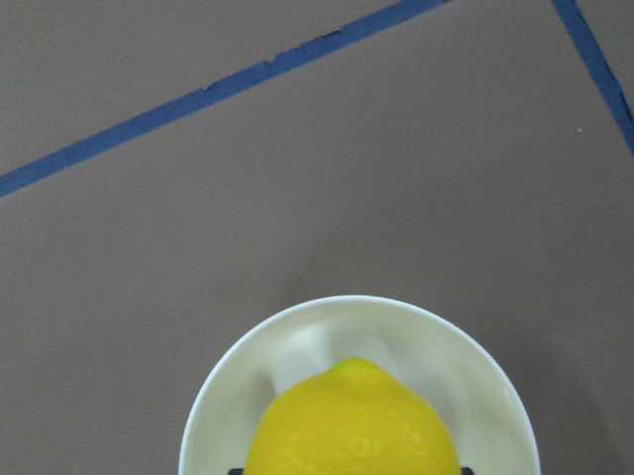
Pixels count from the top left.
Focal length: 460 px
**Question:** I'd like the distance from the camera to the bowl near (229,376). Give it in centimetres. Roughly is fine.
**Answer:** Approx. 18 centimetres.

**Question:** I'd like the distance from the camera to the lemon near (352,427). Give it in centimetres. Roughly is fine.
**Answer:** Approx. 14 centimetres.

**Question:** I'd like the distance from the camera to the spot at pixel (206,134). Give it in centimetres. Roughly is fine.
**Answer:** Approx. 21 centimetres.

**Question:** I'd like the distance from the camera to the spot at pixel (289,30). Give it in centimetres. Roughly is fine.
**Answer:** Approx. 21 centimetres.

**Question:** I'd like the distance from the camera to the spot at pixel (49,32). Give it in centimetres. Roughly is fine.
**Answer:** Approx. 22 centimetres.

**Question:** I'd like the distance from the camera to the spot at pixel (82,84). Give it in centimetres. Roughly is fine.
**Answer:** Approx. 22 centimetres.

